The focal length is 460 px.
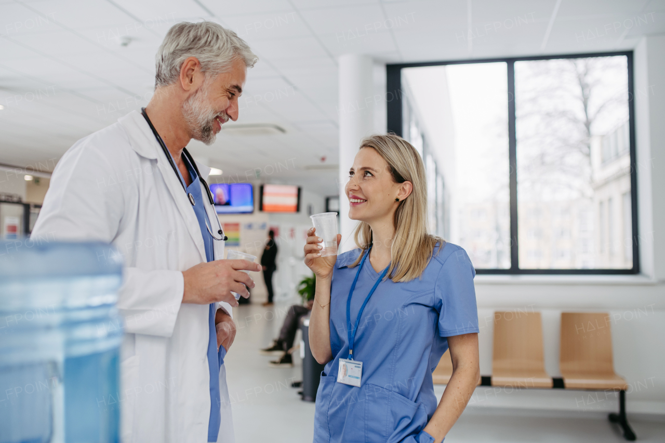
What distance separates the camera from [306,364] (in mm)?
4426

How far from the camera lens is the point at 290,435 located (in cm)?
366

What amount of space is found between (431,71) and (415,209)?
4917mm

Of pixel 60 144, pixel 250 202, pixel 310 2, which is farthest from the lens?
pixel 250 202

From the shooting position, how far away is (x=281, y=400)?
14.8ft

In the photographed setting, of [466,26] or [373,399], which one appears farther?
[466,26]

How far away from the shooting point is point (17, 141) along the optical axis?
791 centimetres

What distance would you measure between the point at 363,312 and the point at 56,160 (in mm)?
10182

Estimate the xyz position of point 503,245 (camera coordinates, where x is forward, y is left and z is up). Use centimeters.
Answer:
(474, -176, -25)

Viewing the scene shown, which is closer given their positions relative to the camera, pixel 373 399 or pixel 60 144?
pixel 373 399

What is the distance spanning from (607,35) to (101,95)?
17.9 feet

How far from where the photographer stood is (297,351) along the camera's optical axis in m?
6.67

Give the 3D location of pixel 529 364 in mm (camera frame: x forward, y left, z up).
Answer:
(4082, -1749, -1272)

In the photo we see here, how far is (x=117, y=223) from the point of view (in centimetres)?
112

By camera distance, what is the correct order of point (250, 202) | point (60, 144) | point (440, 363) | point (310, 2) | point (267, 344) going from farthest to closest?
1. point (250, 202)
2. point (60, 144)
3. point (267, 344)
4. point (440, 363)
5. point (310, 2)

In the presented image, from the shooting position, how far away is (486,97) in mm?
4918

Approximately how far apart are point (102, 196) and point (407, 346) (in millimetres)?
954

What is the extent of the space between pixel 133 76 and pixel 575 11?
14.1 feet

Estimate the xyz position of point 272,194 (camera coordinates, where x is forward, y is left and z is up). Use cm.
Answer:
(1148, 150, 67)

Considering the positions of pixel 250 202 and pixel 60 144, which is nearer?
pixel 60 144

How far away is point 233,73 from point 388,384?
1.07 meters

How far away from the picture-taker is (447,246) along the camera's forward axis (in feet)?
5.05

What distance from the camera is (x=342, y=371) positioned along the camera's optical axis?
4.80 ft
